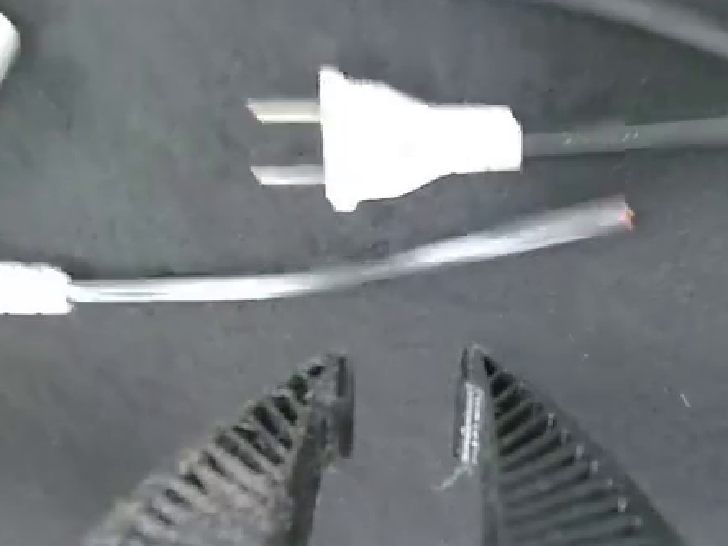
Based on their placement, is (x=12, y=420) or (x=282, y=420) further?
(x=12, y=420)

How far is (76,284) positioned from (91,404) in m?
0.04

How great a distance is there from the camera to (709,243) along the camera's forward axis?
0.16 meters

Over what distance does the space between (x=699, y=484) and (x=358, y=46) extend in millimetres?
138

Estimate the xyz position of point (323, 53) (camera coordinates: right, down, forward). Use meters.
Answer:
(-0.008, -0.044, 0.151)

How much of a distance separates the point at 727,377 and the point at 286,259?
10.8 centimetres

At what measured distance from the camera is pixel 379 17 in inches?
5.78

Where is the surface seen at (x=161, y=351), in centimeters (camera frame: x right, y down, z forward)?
(-5.0, 2.0, 18.8)

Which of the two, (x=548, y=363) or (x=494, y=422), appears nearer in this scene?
(x=494, y=422)

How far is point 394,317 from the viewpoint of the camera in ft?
0.58

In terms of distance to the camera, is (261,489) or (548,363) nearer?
(261,489)

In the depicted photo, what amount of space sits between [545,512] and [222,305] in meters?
0.11

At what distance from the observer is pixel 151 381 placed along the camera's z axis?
0.632 feet

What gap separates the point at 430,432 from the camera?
19.0cm

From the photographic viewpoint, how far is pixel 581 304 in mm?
169

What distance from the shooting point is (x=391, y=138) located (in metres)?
0.15

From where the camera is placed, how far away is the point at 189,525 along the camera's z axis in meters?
0.09

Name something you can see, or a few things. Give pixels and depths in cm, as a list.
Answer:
- plug (417, 141): 14.9 cm
